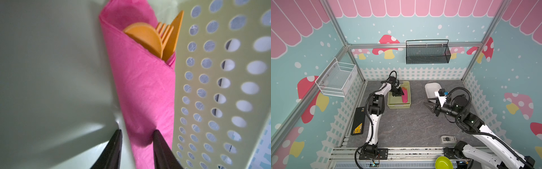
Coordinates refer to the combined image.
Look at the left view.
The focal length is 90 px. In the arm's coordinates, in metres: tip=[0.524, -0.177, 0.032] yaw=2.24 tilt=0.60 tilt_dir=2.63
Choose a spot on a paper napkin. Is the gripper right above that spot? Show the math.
Paper napkin: pixel (140, 87)
Going straight down, the gripper lands at: (136, 136)
Gap right in the picture ≈ -0.001 m
Gap up in the picture ≈ 0.049 m
Picture right, in the arm's axes = (cos(yaw), sin(yaw)) = (cos(2.24), sin(2.24)) = (-0.620, 0.784)
Picture up, in the arm's axes = (-sin(yaw), cos(yaw)) = (-0.784, -0.620)
Move = gap right * picture right + gap up * picture up = -0.001 * (-0.620, 0.784) + 0.049 * (-0.784, -0.620) = (-0.038, -0.031) m
Goal = tip + move = (0.524, -0.177) + (-0.038, -0.031) = (0.486, -0.208) m
Length of the move = sqrt((-0.038)^2 + (-0.031)^2) = 0.049 m
Lined up (within 0.02 m)? 0.049 >= 0.02, so no
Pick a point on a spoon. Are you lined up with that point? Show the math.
Spoon: pixel (144, 38)
Going straight down, the gripper lands at: (136, 136)
Gap right in the picture ≈ 0.002 m
Gap up in the picture ≈ 0.084 m
Picture right, in the arm's axes = (cos(yaw), sin(yaw)) = (cos(2.24), sin(2.24)) = (-0.620, 0.784)
Picture up, in the arm's axes = (-sin(yaw), cos(yaw)) = (-0.784, -0.620)
Move = gap right * picture right + gap up * picture up = 0.002 * (-0.620, 0.784) + 0.084 * (-0.784, -0.620) = (-0.067, -0.051) m
Goal = tip + move = (0.524, -0.177) + (-0.067, -0.051) = (0.457, -0.228) m
Length of the move = sqrt((-0.067)^2 + (-0.051)^2) = 0.084 m
Lined up (within 0.02 m)? 0.084 >= 0.02, so no
